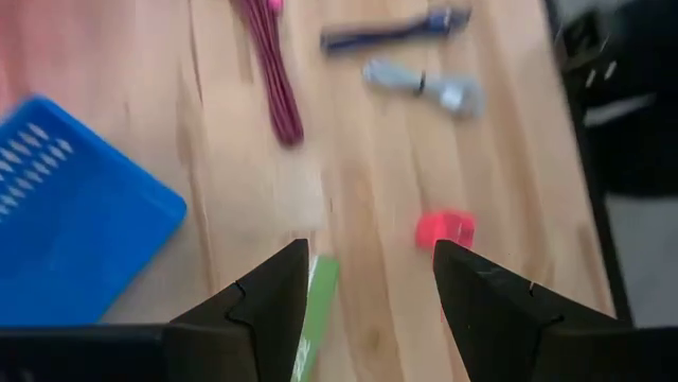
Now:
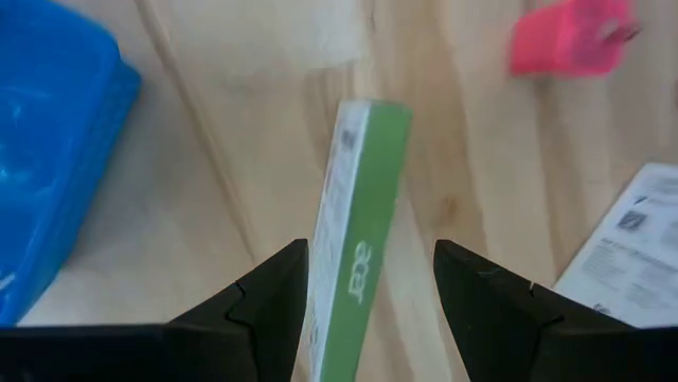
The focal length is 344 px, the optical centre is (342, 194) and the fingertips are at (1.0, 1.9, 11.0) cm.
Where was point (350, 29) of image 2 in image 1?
[316, 207]
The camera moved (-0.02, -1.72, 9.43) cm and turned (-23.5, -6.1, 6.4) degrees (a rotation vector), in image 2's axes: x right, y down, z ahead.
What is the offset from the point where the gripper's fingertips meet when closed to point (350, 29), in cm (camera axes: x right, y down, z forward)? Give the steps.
Same point in image 1: (316, 207)
Lens distortion: small, but the shift is too small to rely on once the turn is undone
Depth by eye ≈ 17.5 cm
Right of the camera = (x − centre x) × depth ÷ focal length = (350 − 342) × 17.5 ÷ 344 = 0.4 cm
Down from the camera = (y − centre y) × depth ÷ focal length = (29 − 194) × 17.5 ÷ 344 = -8.4 cm
Offset = (right, down, depth) − fingertips = (0.4, -8.4, 17.5) − (1.0, 1.9, 11.0) = (-0.6, -10.3, 6.5) cm
Between the fingers? no
